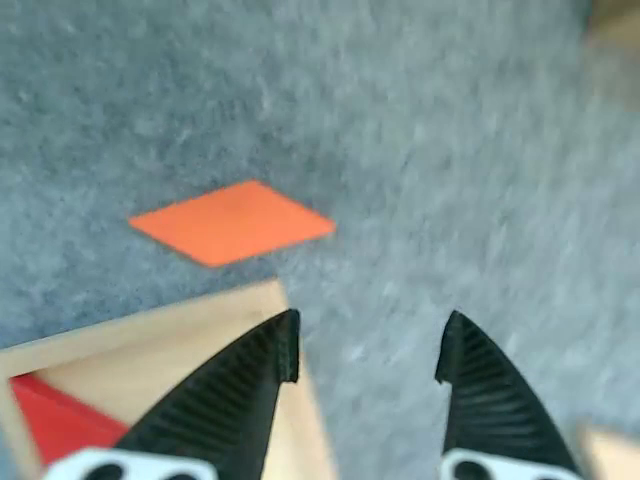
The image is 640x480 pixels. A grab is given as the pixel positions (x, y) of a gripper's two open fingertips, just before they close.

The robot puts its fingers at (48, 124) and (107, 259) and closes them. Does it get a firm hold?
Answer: No

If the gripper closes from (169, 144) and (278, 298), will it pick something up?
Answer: Yes

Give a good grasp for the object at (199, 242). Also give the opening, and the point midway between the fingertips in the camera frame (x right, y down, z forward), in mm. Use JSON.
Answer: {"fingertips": [[211, 160], [254, 282]], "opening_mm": 49, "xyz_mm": [-37, -6, 170]}

